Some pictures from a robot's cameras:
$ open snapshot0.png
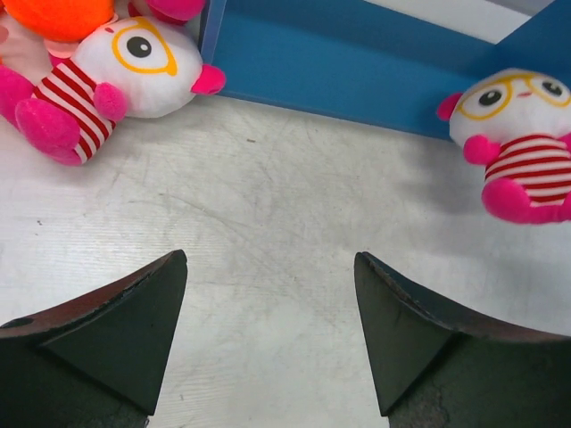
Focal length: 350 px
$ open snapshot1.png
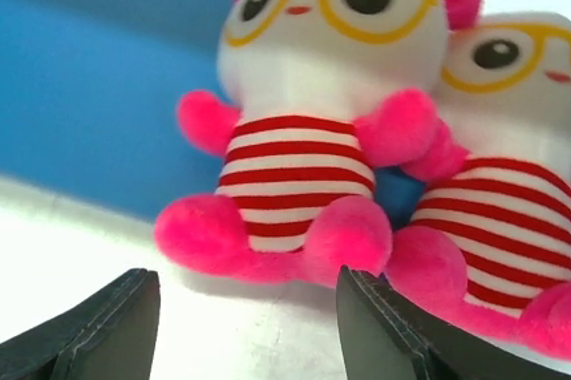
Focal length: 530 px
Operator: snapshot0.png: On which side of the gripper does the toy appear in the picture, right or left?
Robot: right
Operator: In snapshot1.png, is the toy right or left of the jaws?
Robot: right
